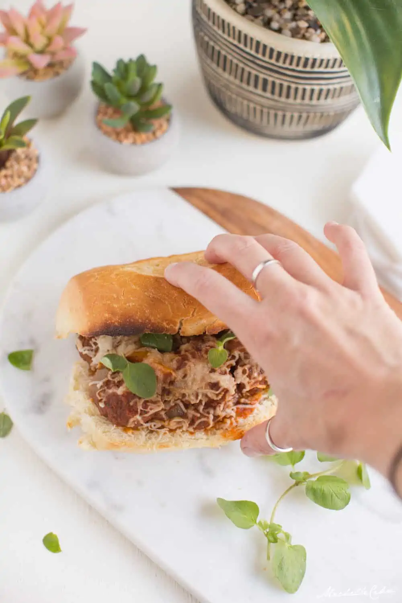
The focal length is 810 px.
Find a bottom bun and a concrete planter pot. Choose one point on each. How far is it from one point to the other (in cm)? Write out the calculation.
Bottom bun: at (148, 437), depth ≈ 53.1 cm
Concrete planter pot: at (132, 152), depth ≈ 61.8 cm
Gap in the image plane ≈ 20.4 cm
Depth gap = 61.8 - 53.1 = 8.7 cm
Distance = √(gap in the image plane² + depth gap²) = √(20.4² + 8.7²) = 22.2 cm
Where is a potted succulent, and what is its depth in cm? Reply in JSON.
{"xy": [131, 118], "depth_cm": 60.9}
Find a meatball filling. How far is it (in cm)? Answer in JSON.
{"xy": [176, 384], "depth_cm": 52.8}
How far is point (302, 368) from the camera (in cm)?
44.0
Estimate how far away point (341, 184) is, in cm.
65.9
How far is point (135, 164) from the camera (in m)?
0.634
